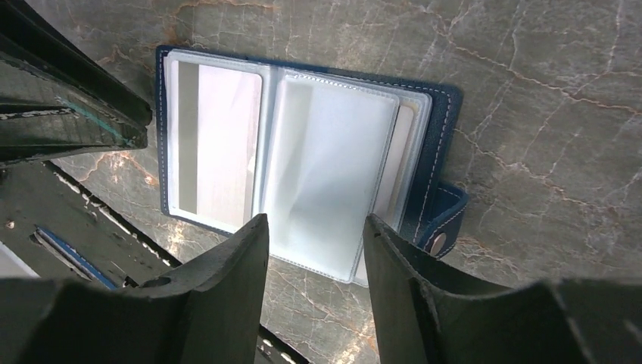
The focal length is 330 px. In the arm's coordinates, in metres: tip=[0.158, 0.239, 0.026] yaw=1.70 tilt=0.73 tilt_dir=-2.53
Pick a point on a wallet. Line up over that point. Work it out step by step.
Wallet: pixel (303, 143)
Where the gripper would land: (327, 210)
Gap right in the image ≈ -0.012 m
Gap up in the image ≈ 0.032 m
Image right, in the arm's axes = (cos(yaw), sin(yaw)) = (cos(1.70), sin(1.70)) = (-0.129, 0.992)
Image up, in the arm's axes = (-sin(yaw), cos(yaw)) = (-0.992, -0.129)
Move = gap right × image right + gap up × image up = -0.012 × (-0.129, 0.992) + 0.032 × (-0.992, -0.129) = (-0.030, -0.016) m
Target = tip + move = (0.158, 0.239) + (-0.030, -0.016) = (0.128, 0.223) m
Length of the move = √((-0.030)² + (-0.016)²) = 0.034 m
Lined up to begin with (within 0.02 m)? 0.034 ≥ 0.02, so no
